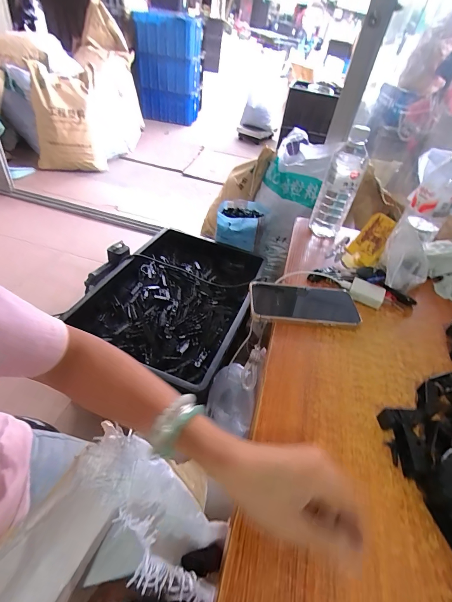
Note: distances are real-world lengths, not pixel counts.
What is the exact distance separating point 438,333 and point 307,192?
84.3 cm

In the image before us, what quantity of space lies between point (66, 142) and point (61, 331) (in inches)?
83.99

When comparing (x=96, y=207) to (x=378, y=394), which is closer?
(x=378, y=394)

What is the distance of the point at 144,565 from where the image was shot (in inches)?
11.30

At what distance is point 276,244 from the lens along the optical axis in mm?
1255

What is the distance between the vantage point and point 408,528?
279 mm

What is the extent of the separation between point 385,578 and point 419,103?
2.60m

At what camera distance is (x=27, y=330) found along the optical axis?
10.31 inches

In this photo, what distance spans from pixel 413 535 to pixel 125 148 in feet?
9.39

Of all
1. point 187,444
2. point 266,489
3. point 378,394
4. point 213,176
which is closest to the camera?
point 266,489

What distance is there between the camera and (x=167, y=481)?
0.34 m

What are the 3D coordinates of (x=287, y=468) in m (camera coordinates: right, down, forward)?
(0.045, 0.123, 0.227)

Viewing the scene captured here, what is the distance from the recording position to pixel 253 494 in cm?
22.7

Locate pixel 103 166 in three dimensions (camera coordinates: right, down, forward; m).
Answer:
(-0.908, -0.998, 2.257)

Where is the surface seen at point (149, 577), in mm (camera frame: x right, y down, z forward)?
(-69, 248, 281)

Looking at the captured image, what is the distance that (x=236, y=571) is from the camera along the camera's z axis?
0.24 metres

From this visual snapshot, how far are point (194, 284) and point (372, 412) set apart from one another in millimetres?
722

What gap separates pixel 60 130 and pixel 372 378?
222.8 centimetres

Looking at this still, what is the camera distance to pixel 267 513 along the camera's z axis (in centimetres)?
22.3

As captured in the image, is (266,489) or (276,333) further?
(276,333)

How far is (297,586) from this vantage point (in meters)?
0.24

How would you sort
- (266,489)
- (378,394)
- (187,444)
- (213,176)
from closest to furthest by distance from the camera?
(266,489) → (187,444) → (378,394) → (213,176)

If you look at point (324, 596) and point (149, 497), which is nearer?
point (324, 596)
